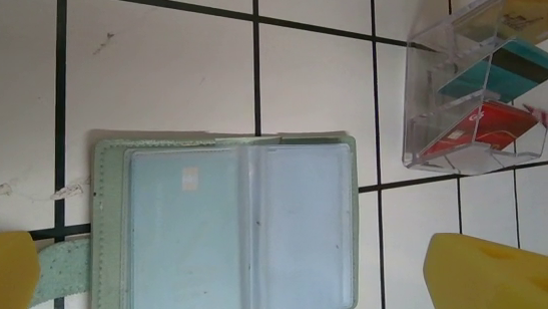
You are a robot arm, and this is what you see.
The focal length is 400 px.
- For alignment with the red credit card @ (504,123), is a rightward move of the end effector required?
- yes
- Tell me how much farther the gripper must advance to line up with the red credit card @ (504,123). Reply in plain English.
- Looking down the gripper's axis, the fingertips are behind the red credit card @ (504,123) by 17 centimeters.
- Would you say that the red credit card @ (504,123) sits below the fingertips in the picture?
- No.
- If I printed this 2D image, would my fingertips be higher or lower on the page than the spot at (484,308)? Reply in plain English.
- The fingertips are higher in the 2D image.
